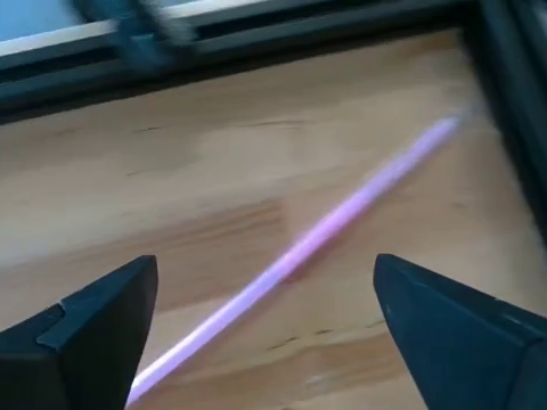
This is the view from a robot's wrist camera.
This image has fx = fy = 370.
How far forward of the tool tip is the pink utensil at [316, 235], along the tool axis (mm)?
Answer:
46mm
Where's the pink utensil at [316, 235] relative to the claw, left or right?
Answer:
Right
